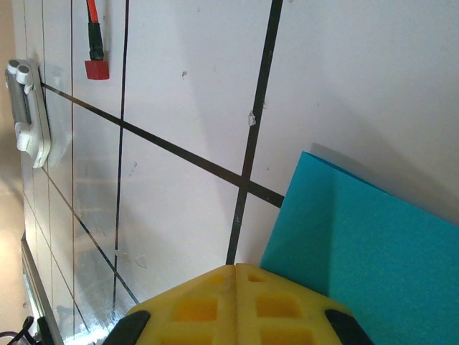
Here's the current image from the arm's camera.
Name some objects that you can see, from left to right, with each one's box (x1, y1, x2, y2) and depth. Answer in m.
- red connector: [85, 0, 109, 80], 0.162 m
- teal foam sheet: [260, 152, 459, 345], 0.059 m

